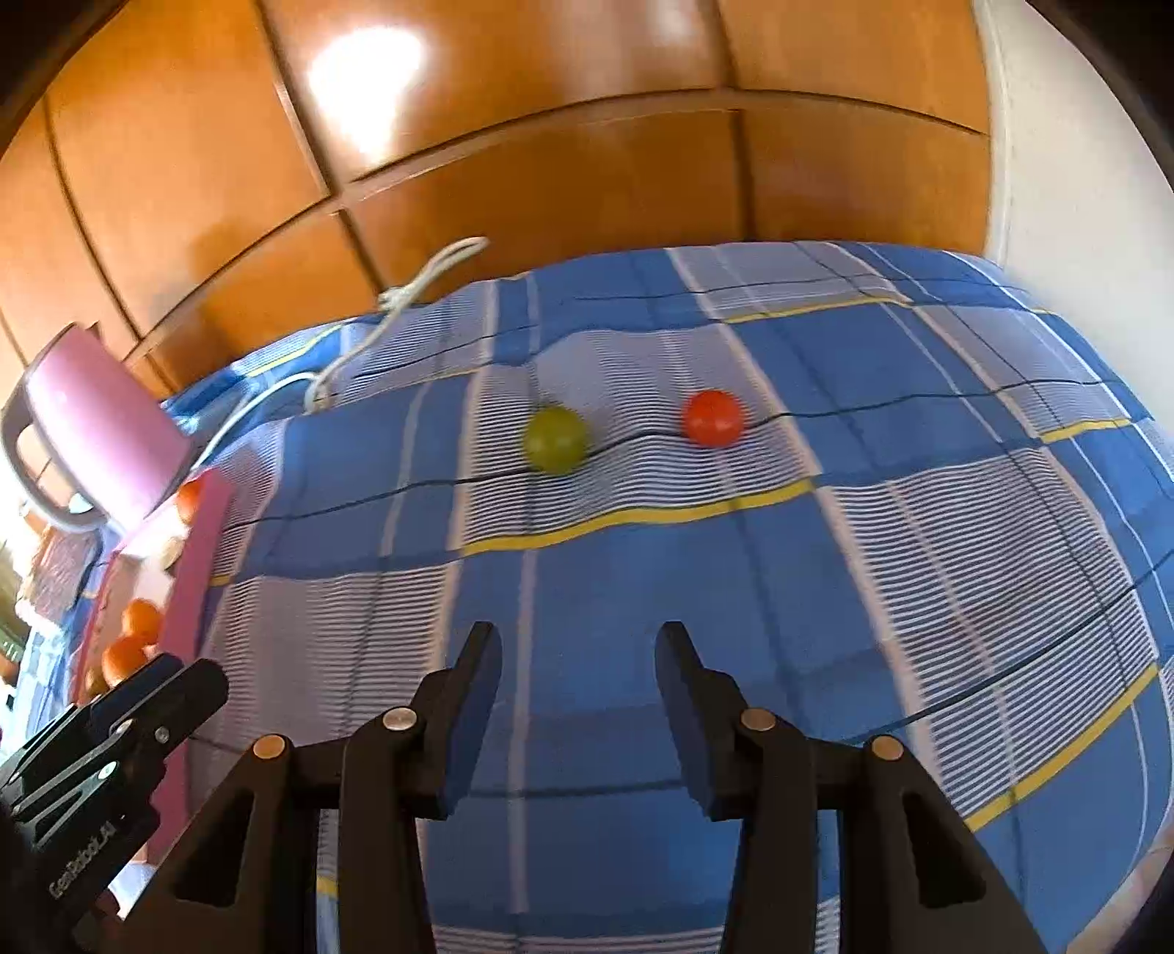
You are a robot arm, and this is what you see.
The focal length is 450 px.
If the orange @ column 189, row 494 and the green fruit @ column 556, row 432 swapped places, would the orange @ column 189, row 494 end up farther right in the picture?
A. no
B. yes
B. yes
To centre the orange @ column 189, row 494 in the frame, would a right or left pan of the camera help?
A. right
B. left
B. left
